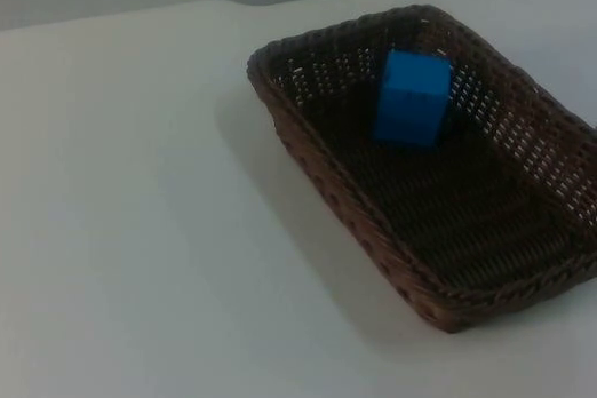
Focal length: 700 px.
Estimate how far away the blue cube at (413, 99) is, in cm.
54.3
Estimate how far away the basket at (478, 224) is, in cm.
54.0
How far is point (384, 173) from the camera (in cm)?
55.3
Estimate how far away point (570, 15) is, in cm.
72.0
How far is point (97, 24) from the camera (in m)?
0.722
